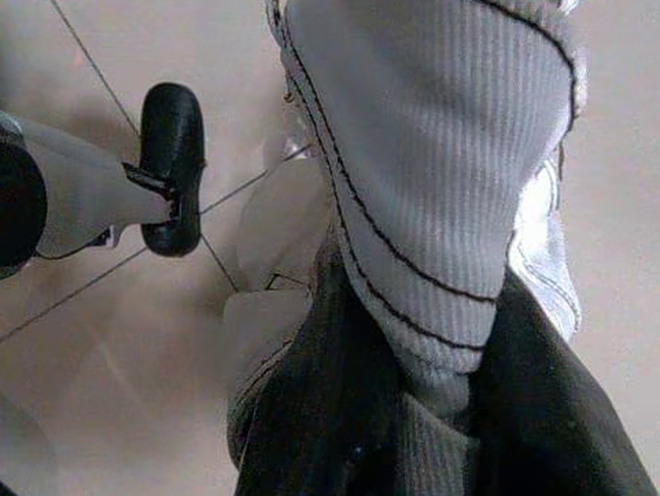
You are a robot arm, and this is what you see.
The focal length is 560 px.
the white garment at pixel column 432, row 127 depth value: 0.056 m
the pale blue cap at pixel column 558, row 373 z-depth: not in frame
